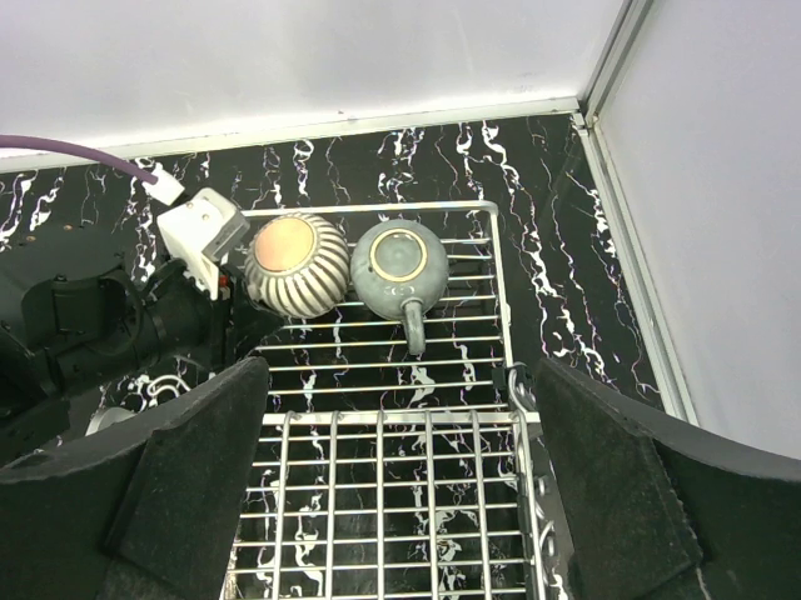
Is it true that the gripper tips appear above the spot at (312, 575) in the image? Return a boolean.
True

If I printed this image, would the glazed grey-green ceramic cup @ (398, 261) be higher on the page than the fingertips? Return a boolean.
True

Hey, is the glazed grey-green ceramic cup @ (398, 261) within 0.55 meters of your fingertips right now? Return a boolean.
True

